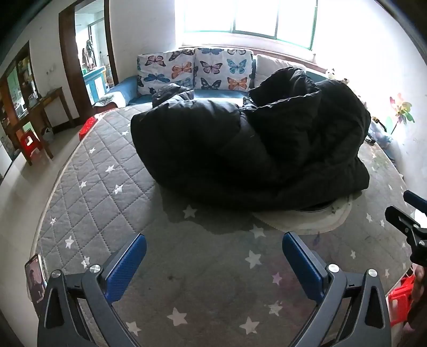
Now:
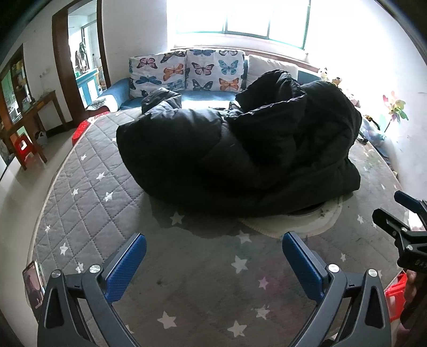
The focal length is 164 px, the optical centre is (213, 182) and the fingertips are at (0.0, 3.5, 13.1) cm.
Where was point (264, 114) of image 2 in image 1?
[282, 108]
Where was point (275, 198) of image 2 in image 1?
[290, 192]
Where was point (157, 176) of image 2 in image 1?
[173, 167]
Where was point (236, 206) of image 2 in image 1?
[252, 199]
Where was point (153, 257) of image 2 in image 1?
[163, 252]
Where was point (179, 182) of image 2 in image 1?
[194, 174]
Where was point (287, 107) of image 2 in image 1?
[303, 102]
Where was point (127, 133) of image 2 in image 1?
[143, 121]
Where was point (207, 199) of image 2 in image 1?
[222, 192]
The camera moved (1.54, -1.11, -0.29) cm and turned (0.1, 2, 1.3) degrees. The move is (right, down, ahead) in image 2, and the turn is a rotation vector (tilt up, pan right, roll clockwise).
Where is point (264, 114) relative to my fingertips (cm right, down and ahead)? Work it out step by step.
Match in image 1: (282, 108)
Lens distortion: too large to triangulate
Estimated depth ≈ 19.1 cm
Right of the camera ≈ 6.6 cm
Down from the camera ≈ -8.8 cm
From the fingertips = (right, down, depth) − fingertips = (6.6, -8.8, 19.1) − (0.0, 3.5, 13.1) = (6.6, -12.3, 6.0) cm
Is that point where the fingertips would close? no
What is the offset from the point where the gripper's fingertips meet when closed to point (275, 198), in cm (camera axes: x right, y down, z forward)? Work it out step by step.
Match in image 1: (290, 192)
Lens distortion: small
Corrected for the turn = (290, 192) rotated by (-0.1, -2, -1.3) degrees = (283, 190)
Disparity in x = 283 − 275 = 8 px, too small to triangulate
Estimated depth ≈ 25.5 cm
Right of the camera ≈ 10.1 cm
Down from the camera ≈ 2.5 cm
From the fingertips = (right, down, depth) − fingertips = (10.1, 2.5, 25.5) − (0.0, 3.5, 13.1) = (10.1, -1.0, 12.4) cm
Is that point where the fingertips would close? no
